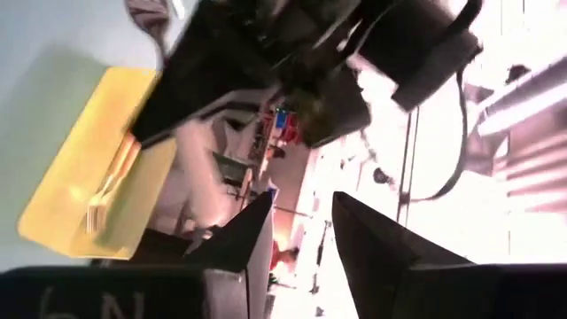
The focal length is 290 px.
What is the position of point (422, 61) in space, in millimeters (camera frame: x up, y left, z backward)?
(61, -91, -185)

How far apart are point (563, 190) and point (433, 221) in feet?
3.654

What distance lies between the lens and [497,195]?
114.53 inches

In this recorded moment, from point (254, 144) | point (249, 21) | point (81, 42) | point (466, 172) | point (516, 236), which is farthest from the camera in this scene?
point (254, 144)

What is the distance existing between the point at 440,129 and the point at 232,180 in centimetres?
240.8

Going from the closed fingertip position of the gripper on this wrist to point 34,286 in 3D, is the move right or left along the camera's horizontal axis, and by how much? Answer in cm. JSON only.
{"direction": "left", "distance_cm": 3.9}

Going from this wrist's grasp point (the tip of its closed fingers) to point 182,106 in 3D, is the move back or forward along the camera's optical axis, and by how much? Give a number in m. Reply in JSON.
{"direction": "forward", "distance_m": 0.046}

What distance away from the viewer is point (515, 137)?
9.552ft

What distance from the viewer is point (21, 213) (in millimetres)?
313

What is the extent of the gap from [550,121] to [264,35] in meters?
3.652

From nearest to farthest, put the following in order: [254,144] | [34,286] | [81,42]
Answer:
[34,286] → [81,42] → [254,144]

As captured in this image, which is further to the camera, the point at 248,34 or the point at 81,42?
the point at 81,42

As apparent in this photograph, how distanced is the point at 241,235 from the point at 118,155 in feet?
1.523

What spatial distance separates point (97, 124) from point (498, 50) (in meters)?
3.972

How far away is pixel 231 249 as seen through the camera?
6.4cm

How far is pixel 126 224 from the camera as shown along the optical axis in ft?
1.573

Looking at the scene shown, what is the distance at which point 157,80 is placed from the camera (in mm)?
153

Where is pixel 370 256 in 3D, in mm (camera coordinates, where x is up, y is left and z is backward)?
(-26, -23, -74)

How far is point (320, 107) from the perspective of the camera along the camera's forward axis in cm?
18.9

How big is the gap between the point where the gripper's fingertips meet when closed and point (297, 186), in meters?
4.777

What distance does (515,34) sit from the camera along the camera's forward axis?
10.067 ft

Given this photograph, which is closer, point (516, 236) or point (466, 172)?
point (516, 236)

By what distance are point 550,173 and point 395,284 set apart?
3.578m

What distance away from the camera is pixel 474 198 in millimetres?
2989

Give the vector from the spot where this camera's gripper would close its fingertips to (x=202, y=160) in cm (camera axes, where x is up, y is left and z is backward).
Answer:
(1.6, 5.5, -5.2)

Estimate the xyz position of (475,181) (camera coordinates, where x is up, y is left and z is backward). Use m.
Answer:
(-0.260, -2.042, -3.017)
